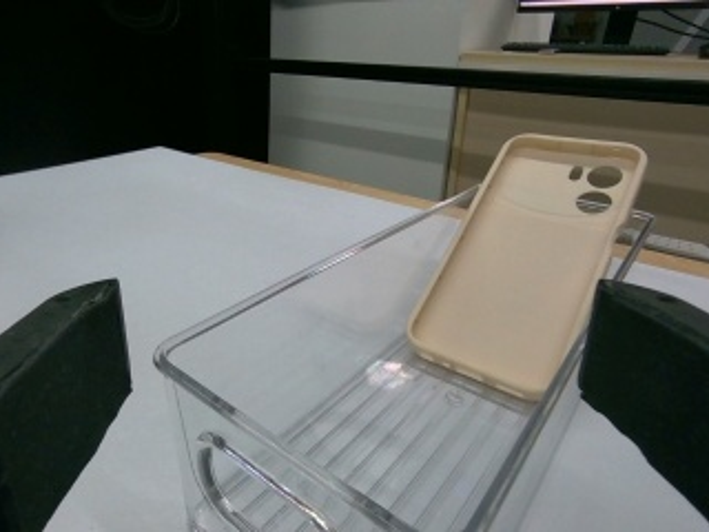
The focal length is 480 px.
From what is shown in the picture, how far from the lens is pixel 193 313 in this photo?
295 mm

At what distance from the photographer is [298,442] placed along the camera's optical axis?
0.205 meters

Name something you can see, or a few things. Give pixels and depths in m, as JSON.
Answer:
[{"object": "bin", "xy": [337, 444], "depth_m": 0.206}]

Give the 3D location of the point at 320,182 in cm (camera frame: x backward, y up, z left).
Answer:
(-65.3, 11.3, 4.8)

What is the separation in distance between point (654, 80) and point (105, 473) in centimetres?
109.7

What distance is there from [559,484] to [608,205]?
166 millimetres

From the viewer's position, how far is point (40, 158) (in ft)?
4.040

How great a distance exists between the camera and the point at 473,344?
0.259 metres

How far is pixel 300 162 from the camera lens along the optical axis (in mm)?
1906

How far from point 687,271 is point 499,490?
1.389 feet

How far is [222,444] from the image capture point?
0.429 ft

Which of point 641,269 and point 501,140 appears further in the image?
point 501,140

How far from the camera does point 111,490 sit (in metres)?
0.175

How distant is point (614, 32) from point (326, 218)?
1608 millimetres

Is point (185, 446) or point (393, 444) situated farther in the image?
point (393, 444)

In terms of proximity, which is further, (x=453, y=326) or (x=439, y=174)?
(x=439, y=174)

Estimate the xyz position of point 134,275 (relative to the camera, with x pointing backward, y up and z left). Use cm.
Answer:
(-33.5, -0.7, 16.0)

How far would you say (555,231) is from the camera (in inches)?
11.26
